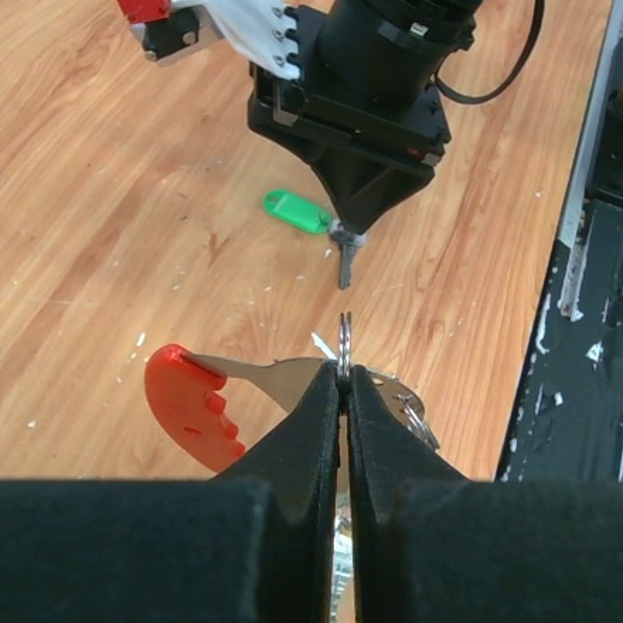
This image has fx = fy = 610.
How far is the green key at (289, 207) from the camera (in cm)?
41.6
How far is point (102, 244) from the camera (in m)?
0.375
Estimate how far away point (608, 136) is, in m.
0.473
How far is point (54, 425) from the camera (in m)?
0.316
